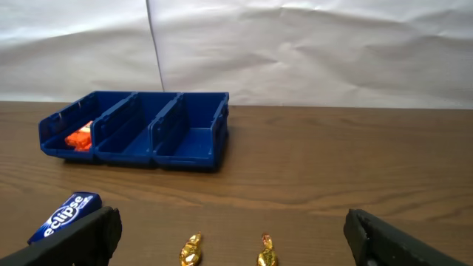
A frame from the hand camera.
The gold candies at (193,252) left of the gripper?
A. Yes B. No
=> A. Yes
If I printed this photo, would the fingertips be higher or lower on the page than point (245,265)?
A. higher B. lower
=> A. higher
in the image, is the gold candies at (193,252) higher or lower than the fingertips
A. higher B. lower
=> B. lower
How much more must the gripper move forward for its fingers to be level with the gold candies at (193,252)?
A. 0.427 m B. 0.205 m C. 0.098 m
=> C. 0.098 m
